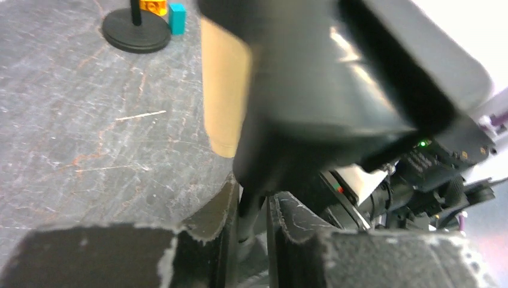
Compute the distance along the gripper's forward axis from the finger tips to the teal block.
406 mm
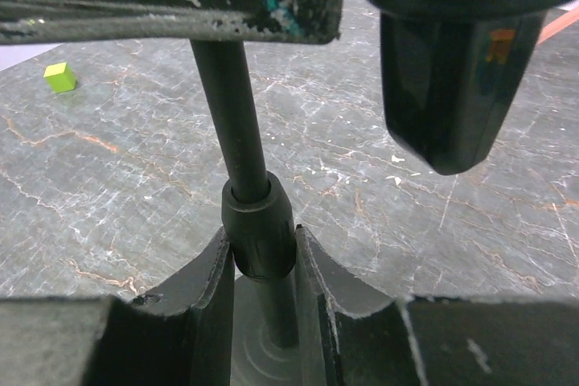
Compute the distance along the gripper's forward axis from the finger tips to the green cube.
299 mm
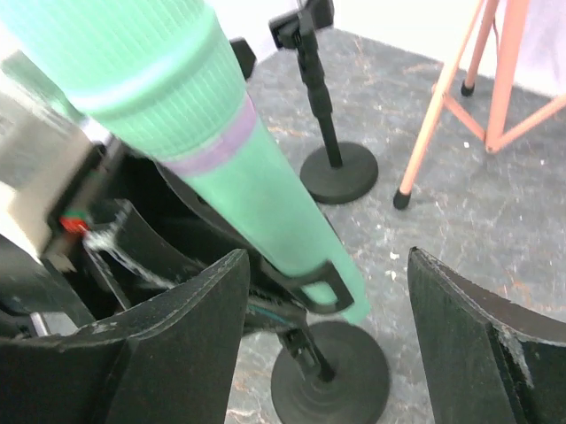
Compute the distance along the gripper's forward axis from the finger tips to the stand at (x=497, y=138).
284 mm
